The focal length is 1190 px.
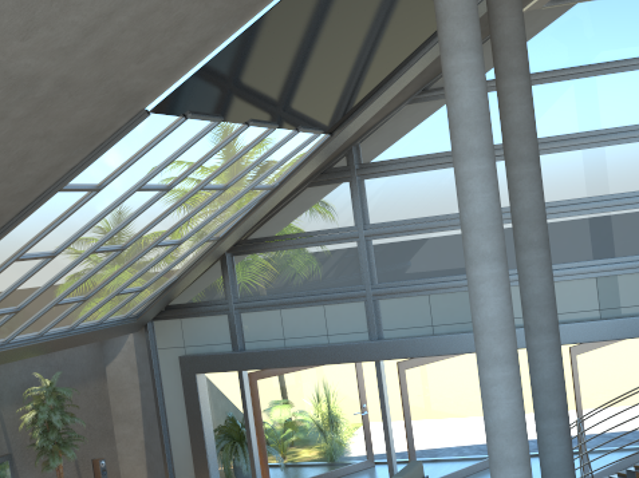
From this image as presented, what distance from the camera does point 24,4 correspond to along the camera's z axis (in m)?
8.44

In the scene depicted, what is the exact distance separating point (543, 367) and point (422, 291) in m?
4.78

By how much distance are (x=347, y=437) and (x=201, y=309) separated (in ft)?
10.3

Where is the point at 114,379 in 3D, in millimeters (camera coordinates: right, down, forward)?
(-3411, 2363, 20139)

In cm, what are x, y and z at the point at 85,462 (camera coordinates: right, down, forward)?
(-375, 360, 1927)

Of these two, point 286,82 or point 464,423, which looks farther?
point 464,423

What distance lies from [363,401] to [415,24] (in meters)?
7.55

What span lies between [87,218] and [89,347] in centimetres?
701

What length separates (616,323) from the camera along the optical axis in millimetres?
15950

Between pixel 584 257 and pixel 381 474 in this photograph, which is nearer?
pixel 584 257

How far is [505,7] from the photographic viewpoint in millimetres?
12578

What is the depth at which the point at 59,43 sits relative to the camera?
925cm

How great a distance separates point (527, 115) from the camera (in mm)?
12586

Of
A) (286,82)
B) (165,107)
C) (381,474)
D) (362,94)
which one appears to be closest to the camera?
(165,107)

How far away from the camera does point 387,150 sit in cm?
1735

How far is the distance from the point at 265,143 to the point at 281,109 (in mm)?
963

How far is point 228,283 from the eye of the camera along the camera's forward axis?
61.3 feet

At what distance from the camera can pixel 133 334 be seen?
65.2ft

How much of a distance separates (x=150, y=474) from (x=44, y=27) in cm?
1230

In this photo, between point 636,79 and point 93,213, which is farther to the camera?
point 636,79

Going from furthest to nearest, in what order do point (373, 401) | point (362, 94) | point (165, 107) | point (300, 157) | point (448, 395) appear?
point (373, 401), point (448, 395), point (300, 157), point (362, 94), point (165, 107)

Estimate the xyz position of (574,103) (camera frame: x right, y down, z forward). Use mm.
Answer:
(3508, -1867, 16304)

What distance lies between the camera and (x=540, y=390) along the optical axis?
12612 mm
